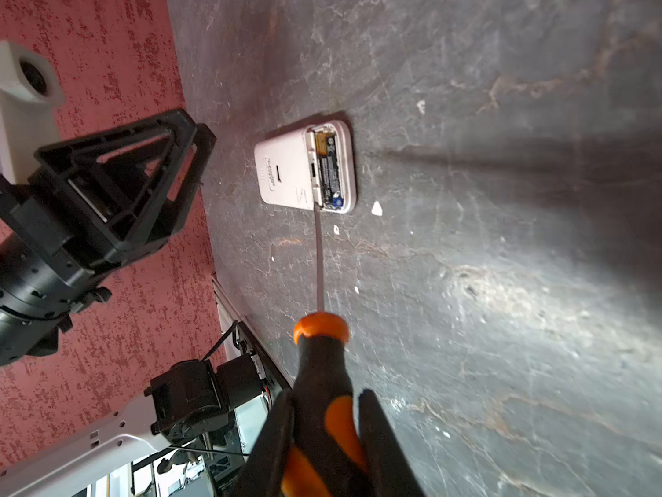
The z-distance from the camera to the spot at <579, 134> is 9.6 cm.
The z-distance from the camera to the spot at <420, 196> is 15.2 cm.
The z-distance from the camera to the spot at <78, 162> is 15.9 cm.
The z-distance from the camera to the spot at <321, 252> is 24.4 cm.
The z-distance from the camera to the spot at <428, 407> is 18.5 cm.
